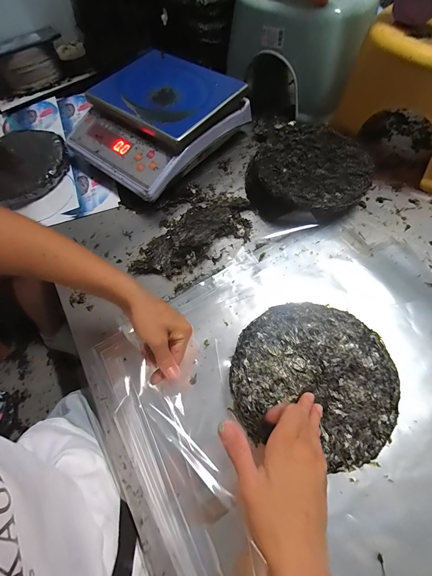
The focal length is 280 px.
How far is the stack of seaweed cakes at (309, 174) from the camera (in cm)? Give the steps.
Edges: (245, 175), (373, 175)
Actual span ≈ 24.4 cm
Apparent span = 373 − 245 = 128 px
Distance from the camera = focal length × actual span / apparent span = 280 × 24.4 / 128 = 53.4 cm
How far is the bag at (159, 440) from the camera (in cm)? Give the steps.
Edges: (126, 331), (220, 575)
Actual span ≈ 36.6 cm
Apparent span = √((220 − 126)² + (575 − 331)²) = 261 px
Distance from the camera = focal length × actual span / apparent span = 280 × 36.6 / 261 = 39.3 cm
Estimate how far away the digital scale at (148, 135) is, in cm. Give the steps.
Edges: (92, 166), (213, 70)
Actual span ≈ 31.2 cm
Apparent span = √((213 − 92)² + (166 − 70)²) = 154 px
Distance from the camera = focal length × actual span / apparent span = 280 × 31.2 / 154 = 56.7 cm
